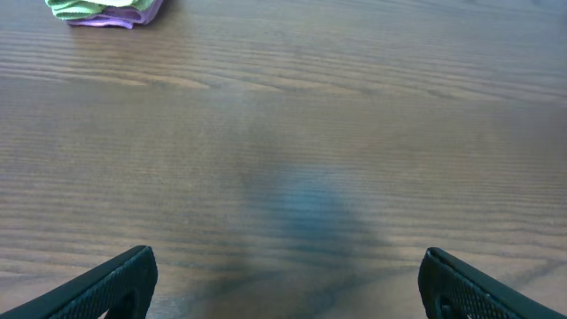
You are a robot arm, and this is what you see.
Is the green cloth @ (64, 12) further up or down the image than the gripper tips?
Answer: up
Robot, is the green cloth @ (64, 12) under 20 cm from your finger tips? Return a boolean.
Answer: false
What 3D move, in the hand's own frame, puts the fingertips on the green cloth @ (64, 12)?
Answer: left by 24.4 cm, up by 7.9 cm and forward by 28.1 cm
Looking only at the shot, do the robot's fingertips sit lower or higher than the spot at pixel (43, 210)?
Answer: lower
